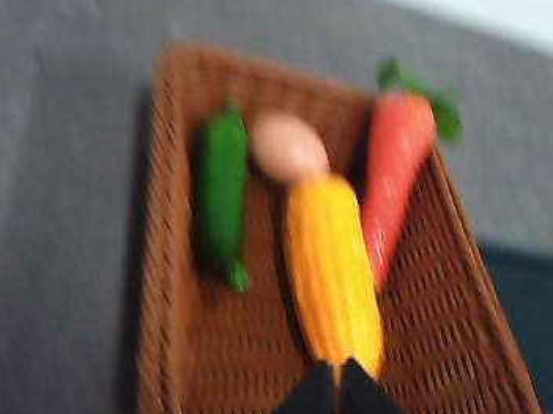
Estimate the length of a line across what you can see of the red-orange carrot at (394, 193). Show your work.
Physical size ≈ 13.1 cm
Opposite edges: (382, 289), (408, 94)
Size in pixels = √((408 − 382)² + (289 − 94)²) = 197 px
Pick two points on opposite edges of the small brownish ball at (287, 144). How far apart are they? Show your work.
Physical size ≈ 4.4 cm
Opposite edges: (253, 154), (319, 135)
Size in pixels = √((319 − 253)² + (154 − 135)²) = 69 px
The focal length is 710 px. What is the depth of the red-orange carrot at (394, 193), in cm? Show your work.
Distance = focal length × physical size / size in pixels = 710 × 13.1 / 197 = 47.2 cm
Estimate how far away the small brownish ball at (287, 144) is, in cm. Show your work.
Distance = focal length × physical size / size in pixels = 710 × 4.4 / 69 = 45.3 cm
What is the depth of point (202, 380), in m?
0.349
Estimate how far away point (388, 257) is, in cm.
43.9
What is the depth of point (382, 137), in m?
0.465
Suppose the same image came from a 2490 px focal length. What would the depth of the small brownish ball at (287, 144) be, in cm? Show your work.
Distance = focal length × physical size / size in pixels = 2490 × 4.4 / 69 = 158.8 cm
